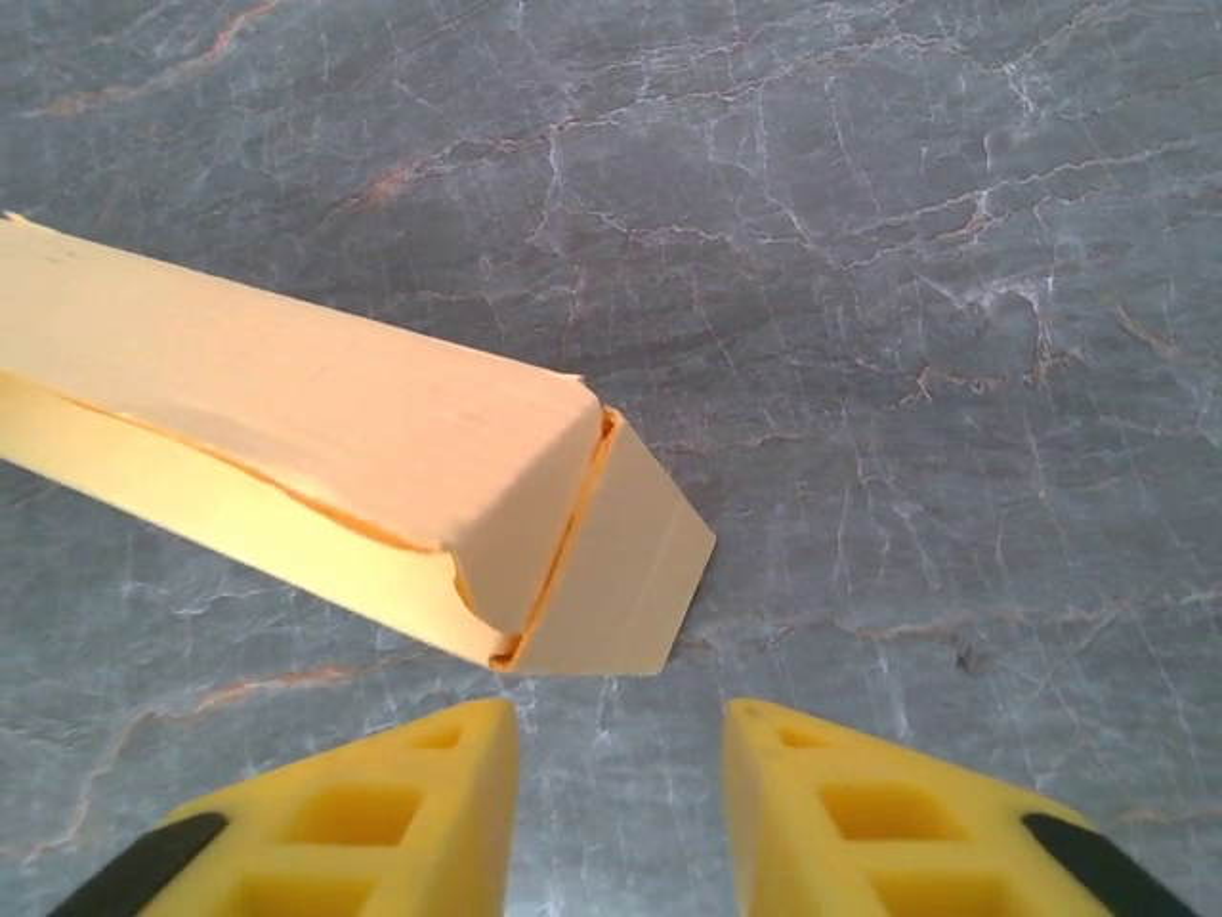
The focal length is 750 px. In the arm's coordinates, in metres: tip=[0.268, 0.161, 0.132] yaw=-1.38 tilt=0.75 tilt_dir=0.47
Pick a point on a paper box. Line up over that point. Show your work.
Paper box: at (451, 491)
Spot straight below the gripper: (726, 689)
Gap right in the picture ≈ -0.020 m
Gap up in the picture ≈ 0.030 m
Picture right, in the arm's axes = (cos(yaw), sin(yaw)) = (cos(-1.38), sin(-1.38)) = (0.190, -0.982)
Picture up, in the arm's axes = (-sin(yaw), cos(yaw)) = (0.982, 0.190)
Move = gap right · picture right + gap up · picture up = -0.020 · (0.190, -0.982) + 0.030 · (0.982, 0.190) = (0.026, 0.025) m
Target = tip + move = (0.268, 0.161) + (0.026, 0.025) = (0.294, 0.186) m
Length of the move = √(0.026² + 0.025²) = 0.036 m
Lined up before moving (within 0.02 m)? 0.036 ≥ 0.02, so no
